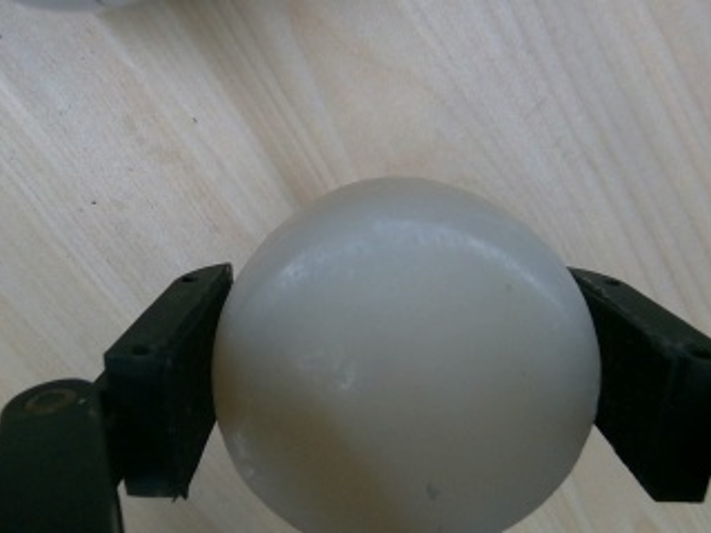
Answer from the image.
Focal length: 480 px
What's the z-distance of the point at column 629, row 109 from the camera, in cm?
Around 16.5 cm.
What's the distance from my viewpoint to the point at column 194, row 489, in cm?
About 18.6 cm from the camera.
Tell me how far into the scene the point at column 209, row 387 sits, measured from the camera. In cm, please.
Approximately 8.1 cm.
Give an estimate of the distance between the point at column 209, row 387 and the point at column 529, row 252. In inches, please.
~2.2 in
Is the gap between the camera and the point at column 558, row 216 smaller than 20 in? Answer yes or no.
Yes.
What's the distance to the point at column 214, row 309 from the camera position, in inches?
Roughly 3.3 in.
